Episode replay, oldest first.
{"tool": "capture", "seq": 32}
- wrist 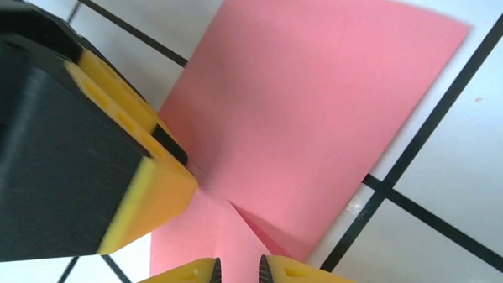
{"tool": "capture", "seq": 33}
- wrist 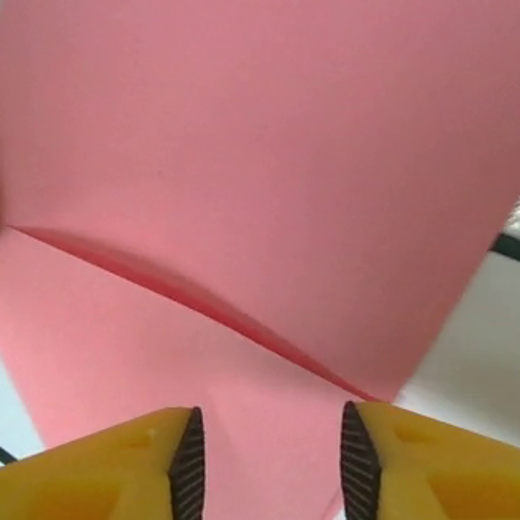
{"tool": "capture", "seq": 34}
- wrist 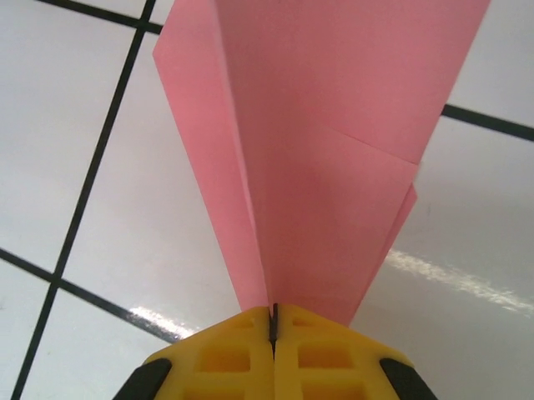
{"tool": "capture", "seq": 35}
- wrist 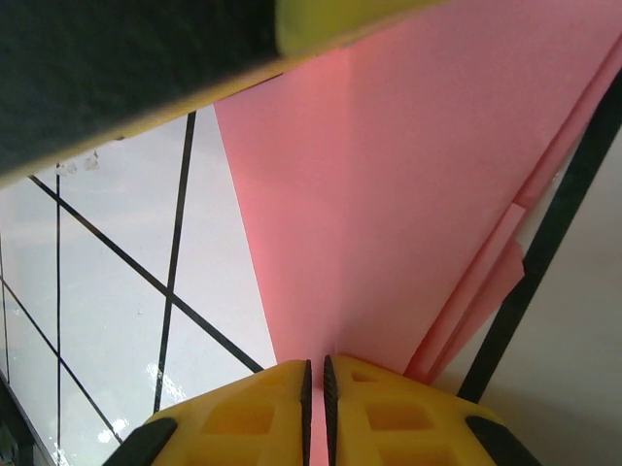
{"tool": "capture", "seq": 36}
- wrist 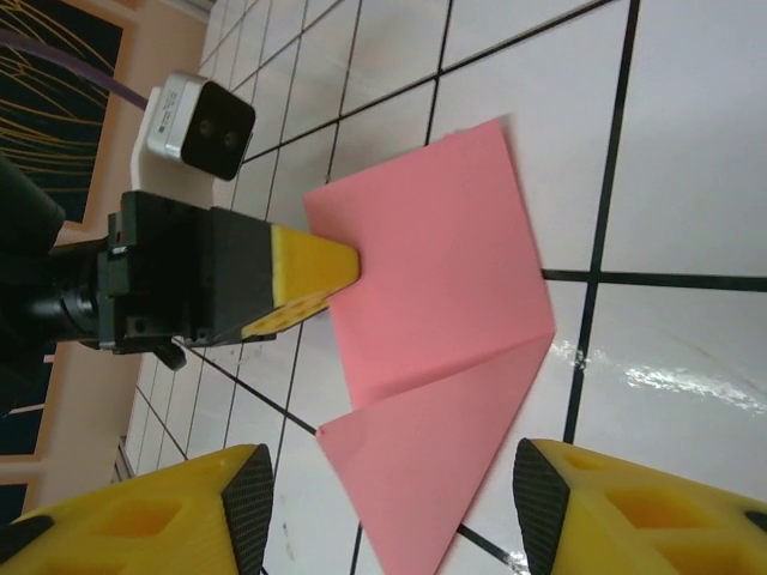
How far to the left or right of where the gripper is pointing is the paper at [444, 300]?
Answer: Relative to the jaws, the side-to-side position of the paper at [444, 300] is 2.3 cm right.
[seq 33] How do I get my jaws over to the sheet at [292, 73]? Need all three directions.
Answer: The move that takes the tool tip to the sheet at [292, 73], in its own frame, is 0.4 cm right, 4.1 cm up and 5.5 cm forward.
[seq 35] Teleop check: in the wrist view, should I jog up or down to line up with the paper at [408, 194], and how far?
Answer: The gripper's vertical error to the paper at [408, 194], expressed in its own frame, is 4.6 cm up.
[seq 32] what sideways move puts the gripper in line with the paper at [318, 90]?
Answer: The arm's lateral step to align the jaws with the paper at [318, 90] is 3.0 cm right.
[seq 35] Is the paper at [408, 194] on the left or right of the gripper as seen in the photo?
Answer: To center on the paper at [408, 194], the arm must translate right.
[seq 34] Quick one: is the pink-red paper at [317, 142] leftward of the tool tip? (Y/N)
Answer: N
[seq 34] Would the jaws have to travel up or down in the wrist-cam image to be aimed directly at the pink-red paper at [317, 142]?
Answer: For the jaws to point directly at the pink-red paper at [317, 142], the camera frame direction is up.
